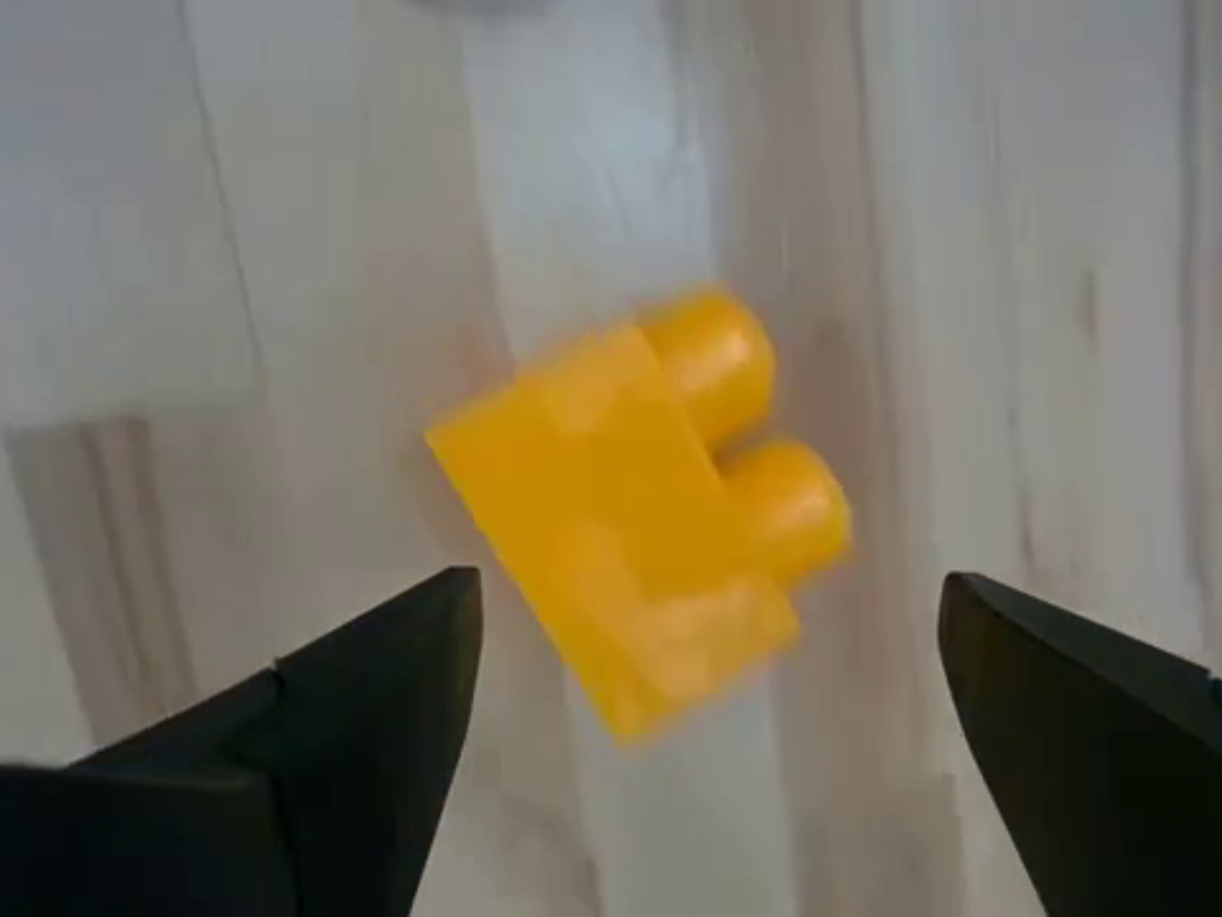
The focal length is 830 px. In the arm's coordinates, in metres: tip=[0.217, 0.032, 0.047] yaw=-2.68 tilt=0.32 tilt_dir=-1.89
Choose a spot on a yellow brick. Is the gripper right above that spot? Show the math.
Yellow brick: at (642, 505)
Spot straight below the gripper: (661, 555)
Error right in the picture ≈ -0.003 m
Error up in the picture ≈ 0.008 m
Picture right, in the arm's axes = (cos(yaw), sin(yaw)) = (cos(-2.68), sin(-2.68)) = (-0.895, -0.445)
Picture up, in the arm's axes = (-sin(yaw), cos(yaw)) = (0.445, -0.895)
Move = error right × picture right + error up × picture up = -0.003 × (-0.895, -0.445) + 0.008 × (0.445, -0.895) = (0.006, -0.006) m
Target = tip + move = (0.217, 0.032) + (0.006, -0.006) = (0.223, 0.026) m
Distance to move = √(0.006² + (-0.006)²) = 0.008 m
Lined up (within 0.02 m)? 0.008 < 0.02, so yes
